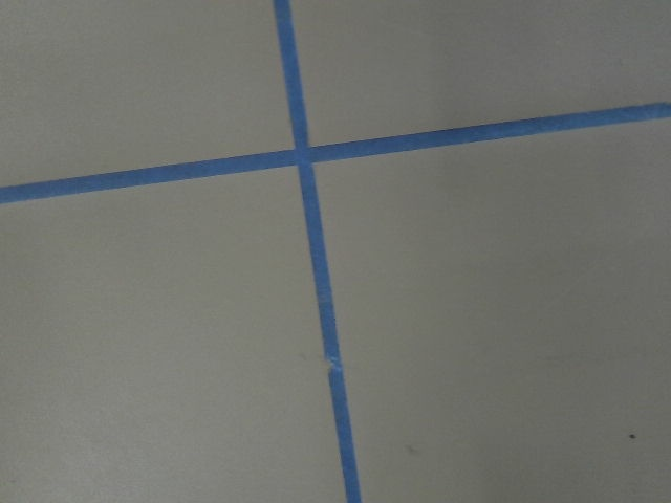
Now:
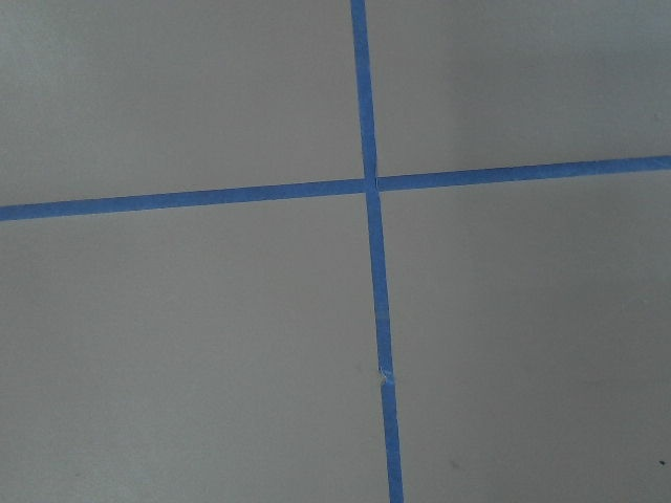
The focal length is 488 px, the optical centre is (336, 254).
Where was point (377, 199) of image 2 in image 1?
[311, 171]
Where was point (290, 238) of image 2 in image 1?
[217, 220]
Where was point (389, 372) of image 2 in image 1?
[336, 358]
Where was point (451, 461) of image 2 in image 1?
[406, 447]
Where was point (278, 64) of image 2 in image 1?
[188, 22]
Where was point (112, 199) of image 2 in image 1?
[15, 188]
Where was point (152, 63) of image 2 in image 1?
[44, 29]
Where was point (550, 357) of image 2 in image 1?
[509, 333]
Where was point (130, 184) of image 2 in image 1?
[33, 171]
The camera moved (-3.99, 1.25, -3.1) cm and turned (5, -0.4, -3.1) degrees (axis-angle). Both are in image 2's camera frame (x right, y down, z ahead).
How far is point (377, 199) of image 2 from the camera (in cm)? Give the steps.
In image 1: (311, 171)
Lens distortion: small
With the camera's turn undone = (311, 171) rotated by (-5, 0.4, 3.1) degrees = (318, 213)
Disparity in x = 318 - 377 = -59 px
Pixels from centre = 318 - 336 = -18 px
Depth = (focal length × move right - pixels from centre × move ahead) / disparity = (488 × (-3.99) - (-18) × (-3.1)) / (-59) = (-1947.12 - 55.8) / (-59) = -2002.92 / (-59) = 33.9 cm
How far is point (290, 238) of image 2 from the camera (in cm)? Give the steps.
In image 1: (217, 220)
Lens distortion: small
With the camera's turn undone = (217, 220) rotated by (-5, 0.4, 3.1) degrees = (222, 256)
Disparity in x = 222 - 290 = -68 px
Pixels from centre = 222 - 336 = -114 px
Depth = (focal length × move right - pixels from centre × move ahead) / disparity = (488 × (-3.99) - (-114) × (-3.1)) / (-68) = (-1947.12 - 353.4) / (-68) = -2300.52 / (-68) = 33.8 cm
